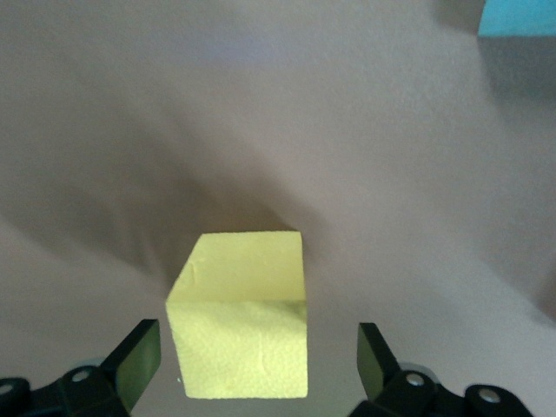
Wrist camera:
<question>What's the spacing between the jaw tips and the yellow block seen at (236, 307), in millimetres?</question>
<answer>39</answer>
